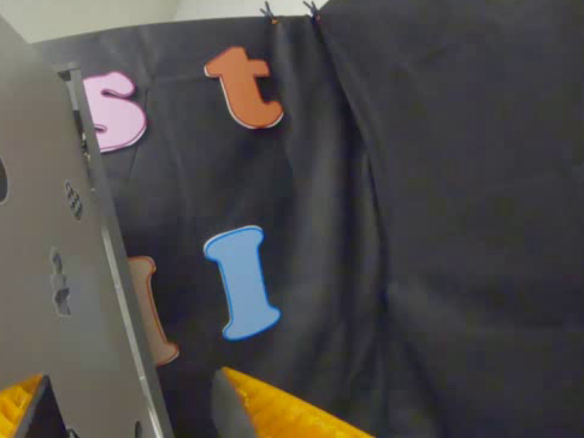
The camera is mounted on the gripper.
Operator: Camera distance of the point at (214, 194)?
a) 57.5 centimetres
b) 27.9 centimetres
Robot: a
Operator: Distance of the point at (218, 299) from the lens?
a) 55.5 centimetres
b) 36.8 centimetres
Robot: a
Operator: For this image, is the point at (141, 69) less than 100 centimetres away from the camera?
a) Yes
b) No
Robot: a
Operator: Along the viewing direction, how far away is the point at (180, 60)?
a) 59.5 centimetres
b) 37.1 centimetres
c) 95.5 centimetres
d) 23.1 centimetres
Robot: a
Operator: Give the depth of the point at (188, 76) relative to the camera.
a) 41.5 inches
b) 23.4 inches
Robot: b
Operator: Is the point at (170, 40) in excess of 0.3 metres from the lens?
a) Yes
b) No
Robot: a
